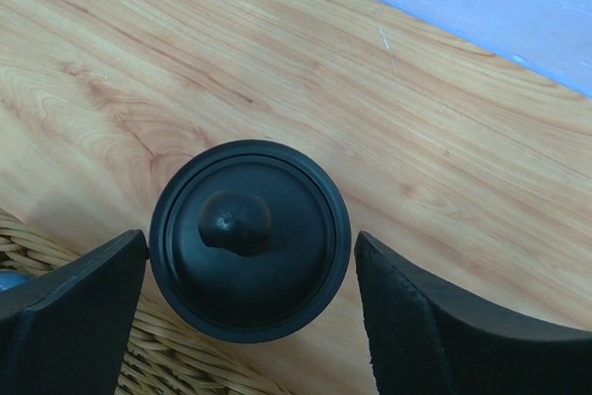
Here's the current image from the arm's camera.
The left/right displacement of the black cap at (250, 222) relative to the tool tip is 0.003 m right.
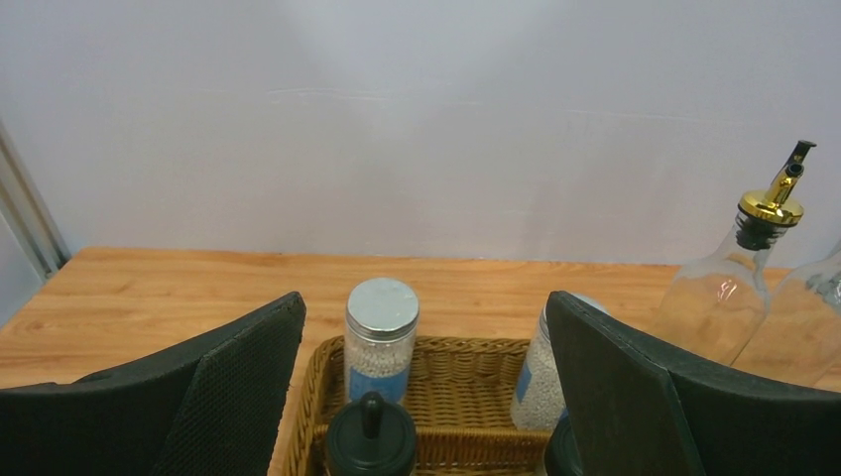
The left/right displacement of the gold-topped bottle at (713, 306) relative to the tool tip is 0.213 m right.
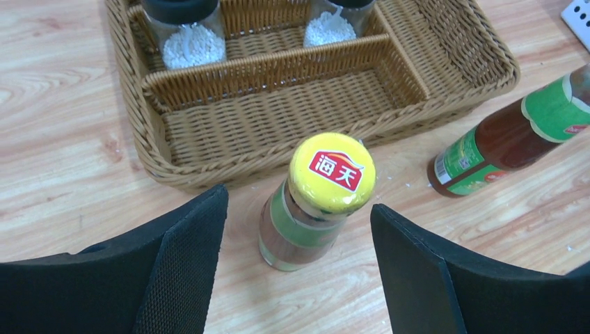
The left/right displacement of the wicker basket at (224, 115) relative to the tool tip is 0.082 m left.
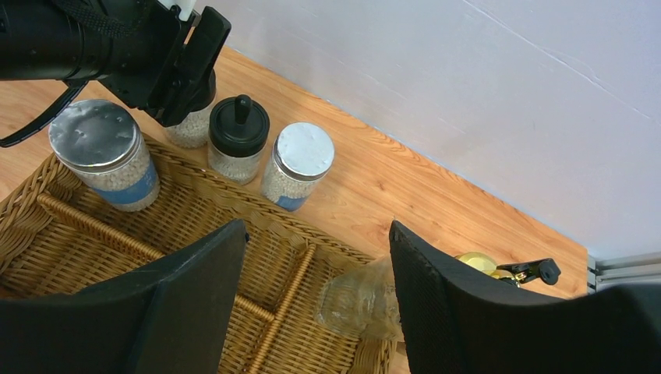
The left/right displacement of the grey-lidded jar at (95, 135) relative to the tool tip is 0.168 m left.
